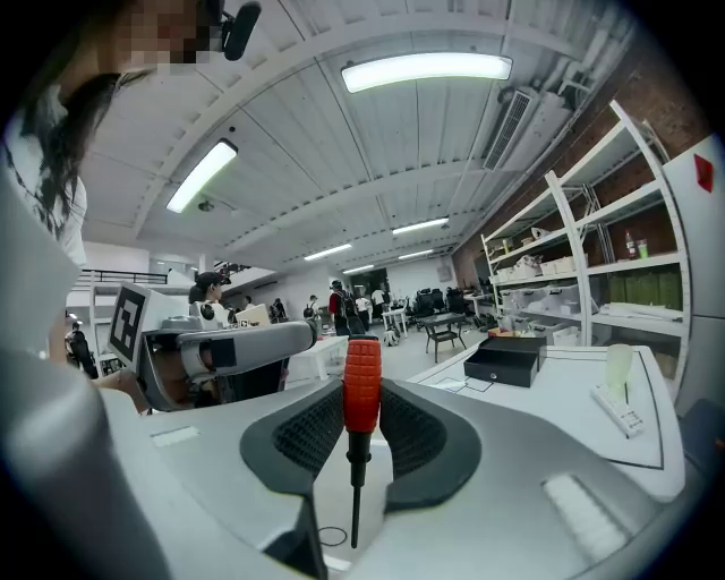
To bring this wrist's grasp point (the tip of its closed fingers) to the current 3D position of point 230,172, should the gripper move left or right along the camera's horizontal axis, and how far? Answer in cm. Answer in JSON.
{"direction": "left", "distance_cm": 156.6}

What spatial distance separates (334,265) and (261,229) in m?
2.738

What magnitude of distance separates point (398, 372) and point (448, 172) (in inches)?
121.85

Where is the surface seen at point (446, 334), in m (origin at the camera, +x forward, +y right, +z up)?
(2.695, 1.442, -0.671)

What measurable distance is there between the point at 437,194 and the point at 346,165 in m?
1.947

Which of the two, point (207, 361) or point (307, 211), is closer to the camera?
point (207, 361)

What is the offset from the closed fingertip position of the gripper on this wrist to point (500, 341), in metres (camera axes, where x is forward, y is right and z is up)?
(0.489, 0.590, -0.143)

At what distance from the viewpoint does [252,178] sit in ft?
5.605

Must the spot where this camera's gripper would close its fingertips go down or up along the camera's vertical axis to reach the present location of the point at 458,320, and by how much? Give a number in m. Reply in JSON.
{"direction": "down", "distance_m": 0.329}

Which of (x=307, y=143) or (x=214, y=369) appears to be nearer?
(x=214, y=369)

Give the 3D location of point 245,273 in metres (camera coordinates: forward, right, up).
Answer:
(4.803, -3.695, 0.688)

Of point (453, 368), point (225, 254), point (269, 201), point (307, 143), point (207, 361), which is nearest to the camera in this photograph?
point (207, 361)

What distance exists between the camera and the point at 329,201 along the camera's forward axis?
2.514 m

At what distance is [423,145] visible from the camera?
169.1 cm

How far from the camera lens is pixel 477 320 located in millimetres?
3438

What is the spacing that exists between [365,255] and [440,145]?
3876 millimetres

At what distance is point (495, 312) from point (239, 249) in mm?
6071

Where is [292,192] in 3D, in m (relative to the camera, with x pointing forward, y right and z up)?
(2.208, -1.020, 1.527)

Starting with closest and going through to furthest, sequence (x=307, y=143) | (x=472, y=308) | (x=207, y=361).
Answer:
(x=207, y=361) → (x=307, y=143) → (x=472, y=308)

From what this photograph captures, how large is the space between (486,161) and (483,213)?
2.271 meters

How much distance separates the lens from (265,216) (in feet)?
8.554

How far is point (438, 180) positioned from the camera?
2.467 meters

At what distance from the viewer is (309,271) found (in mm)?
5089

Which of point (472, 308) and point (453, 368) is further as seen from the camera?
point (472, 308)

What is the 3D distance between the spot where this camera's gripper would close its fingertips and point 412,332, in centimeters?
502.5

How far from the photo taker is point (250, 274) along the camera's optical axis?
4.785 m

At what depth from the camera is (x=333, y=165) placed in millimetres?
1897
